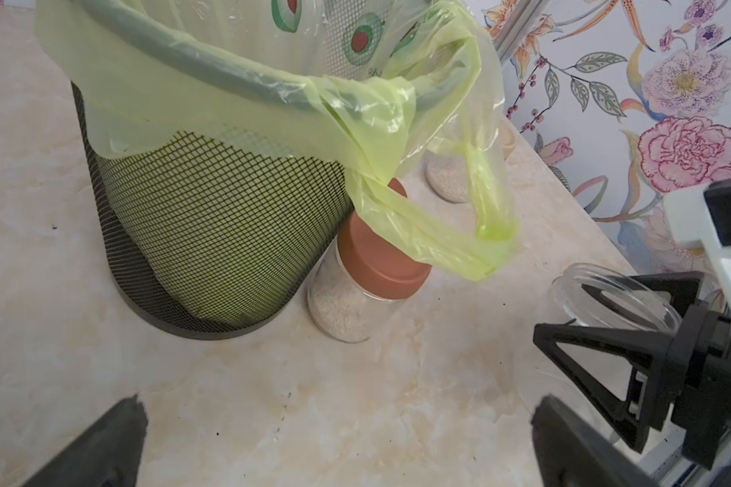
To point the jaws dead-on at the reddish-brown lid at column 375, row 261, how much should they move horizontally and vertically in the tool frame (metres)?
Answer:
The gripper should go 0.027 m right and 0.095 m down.
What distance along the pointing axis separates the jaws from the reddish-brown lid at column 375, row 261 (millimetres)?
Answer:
196 mm more.
